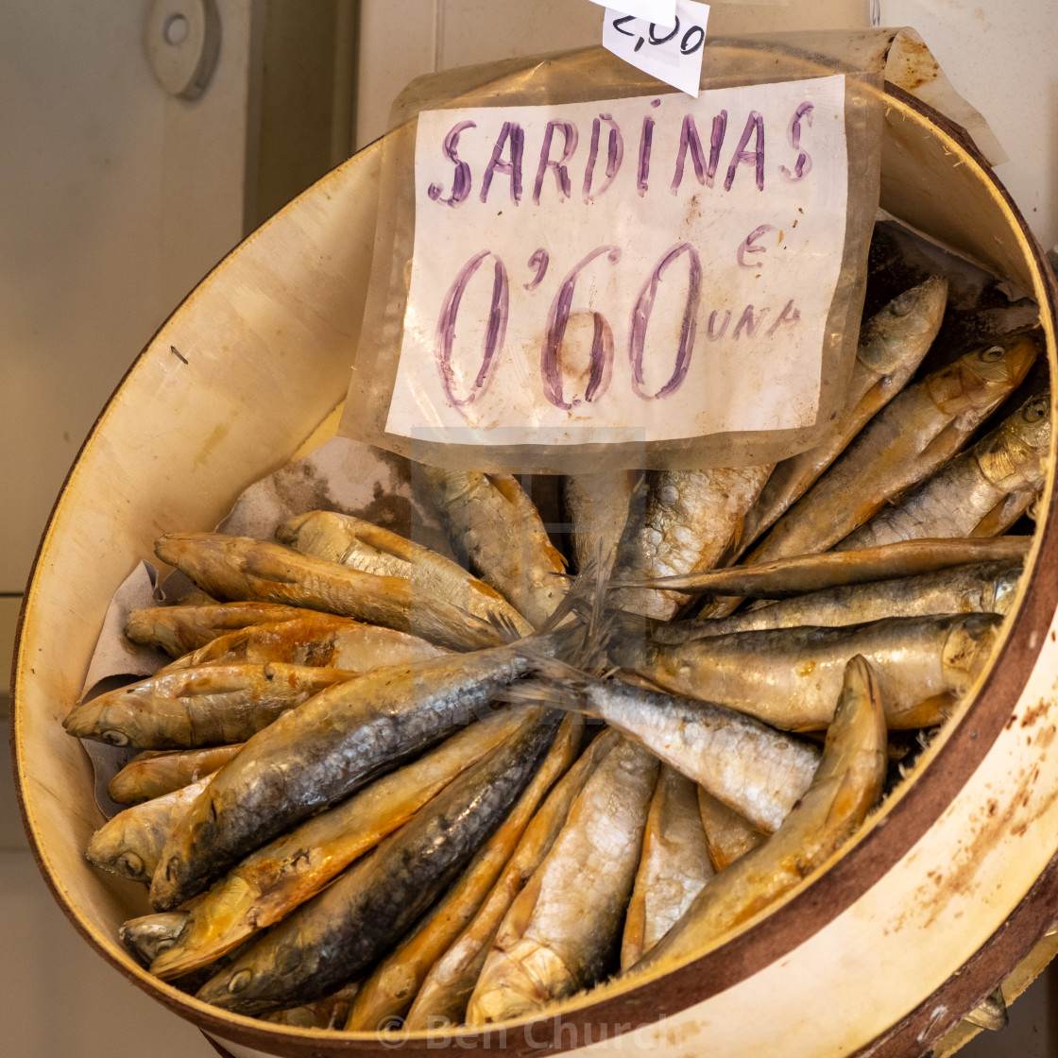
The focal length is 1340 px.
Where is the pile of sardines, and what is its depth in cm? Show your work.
Position in the image: (561, 707)
Edges: (124, 929), (1042, 485)
Size in the image = sqrt((1042 - 124)^2 + (929 - 485)^2) = 1020 px
True size ≈ 38.2 cm
Depth = focal length * true size / size in the image = 1340 * 38.2 / 1020 = 50.2 cm
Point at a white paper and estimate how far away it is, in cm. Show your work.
Position in the image: (624, 266)
Edges: (405, 333), (844, 200)
Size in the image = sqrt((844 - 405)^2 + (333 - 200)^2) = 459 px
True size ≈ 18.9 cm
Depth = focal length * true size / size in the image = 1340 * 18.9 / 459 = 55.2 cm
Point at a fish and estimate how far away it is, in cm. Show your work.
Position in the image: (847, 567)
Edges: (638, 587), (1032, 545)
Size in the image = sqrt((1032 - 638)^2 + (587 - 545)^2) = 396 px
True size ≈ 14.4 cm
Depth = focal length * true size / size in the image = 1340 * 14.4 / 396 = 48.7 cm
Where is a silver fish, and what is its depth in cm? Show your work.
Position in the image: (381, 889)
Edges: (238, 1013), (558, 714)
Size in the image = sqrt((558 - 238)^2 + (1013 - 714)^2) = 438 px
True size ≈ 16.0 cm
Depth = focal length * true size / size in the image = 1340 * 16.0 / 438 = 48.9 cm
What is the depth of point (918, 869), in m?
0.403
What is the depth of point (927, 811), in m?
0.397
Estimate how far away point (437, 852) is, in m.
0.487
